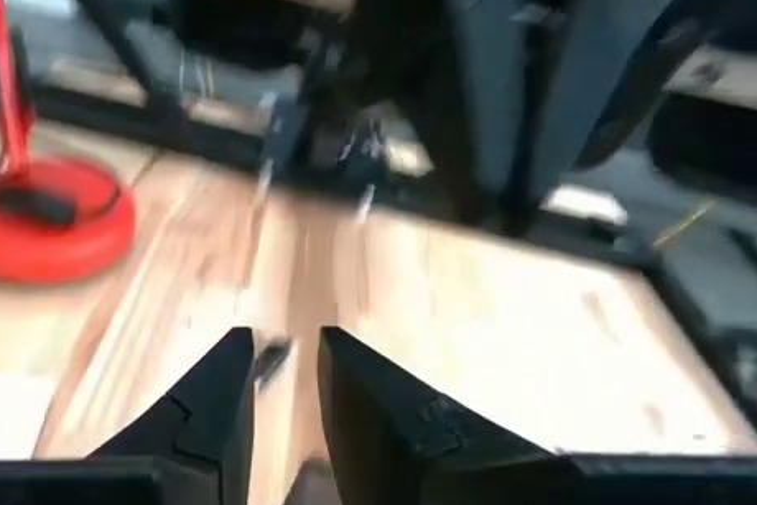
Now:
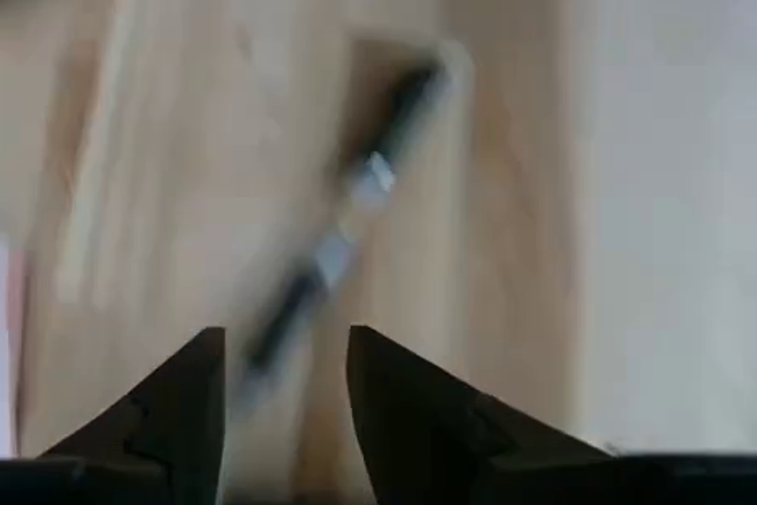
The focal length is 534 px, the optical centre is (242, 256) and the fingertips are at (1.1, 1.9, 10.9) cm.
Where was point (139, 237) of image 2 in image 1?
[117, 401]
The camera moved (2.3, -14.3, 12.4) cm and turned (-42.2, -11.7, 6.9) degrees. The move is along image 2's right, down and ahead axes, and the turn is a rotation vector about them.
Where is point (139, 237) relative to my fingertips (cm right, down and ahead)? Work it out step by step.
In image 1: (117, 401)
Lens distortion: small
With the camera's turn undone = (117, 401) rotated by (42.2, 11.7, -6.9) degrees = (221, -7)
Parallax in y = -7 - 237 = -244 px
Pixels from centre = -7 - 256 = -263 px
Depth = (focal length * move down - pixels from centre * move ahead) / parallax = (534 * (-14.3) - (-263) * 12.4) / (-244) = (-7636.2 - (-3261.2)) / (-244) = -4375 / (-244) = 17.9 cm
Right of the camera = (x - centre x) * depth / focal length = (139 - 242) * 17.9 / 534 = -3.5 cm
Down from the camera = (y - centre y) * depth / focal length = (237 - 256) * 17.9 / 534 = -0.6 cm
From the fingertips = (right, down, depth) - fingertips = (-3.5, -0.6, 17.9) - (1.1, 1.9, 10.9) = (-4.6, -2.5, 7.0) cm
Between the fingers? no
